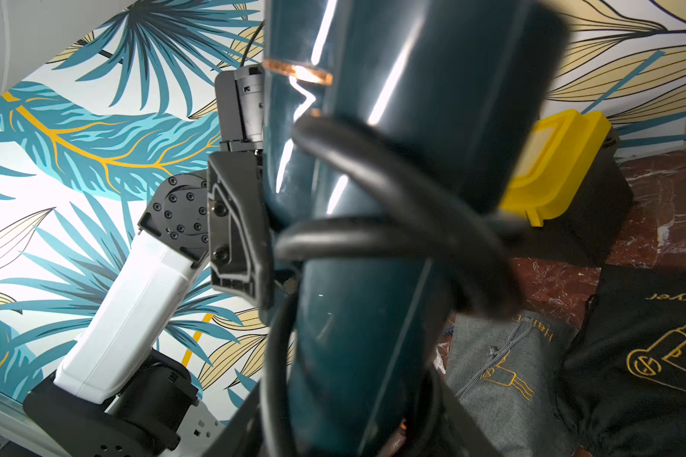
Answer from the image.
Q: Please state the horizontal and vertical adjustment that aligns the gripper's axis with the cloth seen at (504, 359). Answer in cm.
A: It's 20.4 centimetres right and 20.8 centimetres down.
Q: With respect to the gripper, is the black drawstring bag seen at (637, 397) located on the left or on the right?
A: The answer is right.
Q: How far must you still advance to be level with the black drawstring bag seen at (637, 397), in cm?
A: It's 8.1 centimetres.
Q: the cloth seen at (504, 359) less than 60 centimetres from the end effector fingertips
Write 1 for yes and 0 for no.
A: 1
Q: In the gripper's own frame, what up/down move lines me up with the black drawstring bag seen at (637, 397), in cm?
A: Go 14.3 centimetres down.
